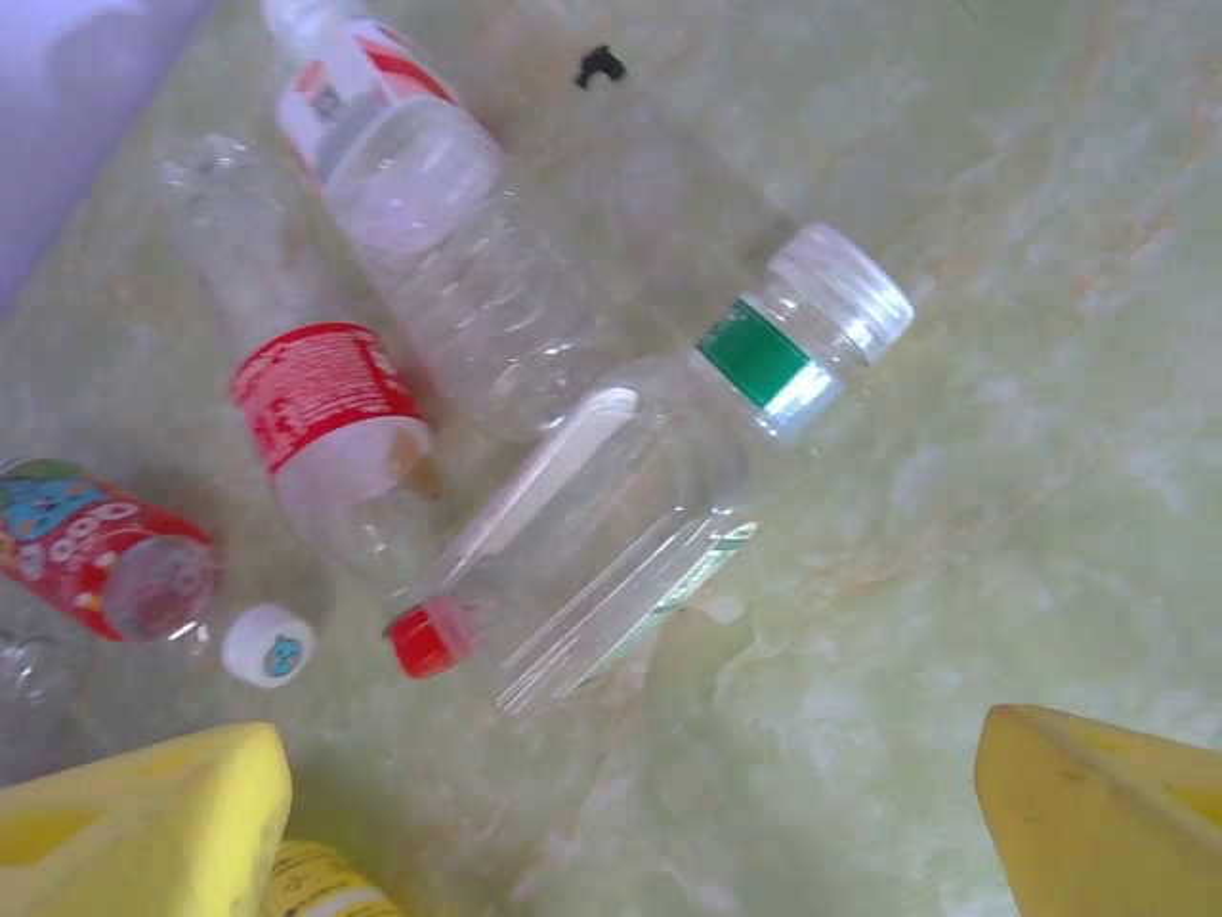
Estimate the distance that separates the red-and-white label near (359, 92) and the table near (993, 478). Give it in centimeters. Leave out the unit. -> 24.3
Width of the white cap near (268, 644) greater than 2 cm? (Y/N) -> Y
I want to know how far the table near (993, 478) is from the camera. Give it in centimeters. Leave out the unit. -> 21.4
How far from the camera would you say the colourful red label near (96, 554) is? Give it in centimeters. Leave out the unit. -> 31.6
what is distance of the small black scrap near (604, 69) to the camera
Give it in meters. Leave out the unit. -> 0.283
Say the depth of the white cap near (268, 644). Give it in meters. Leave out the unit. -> 0.293
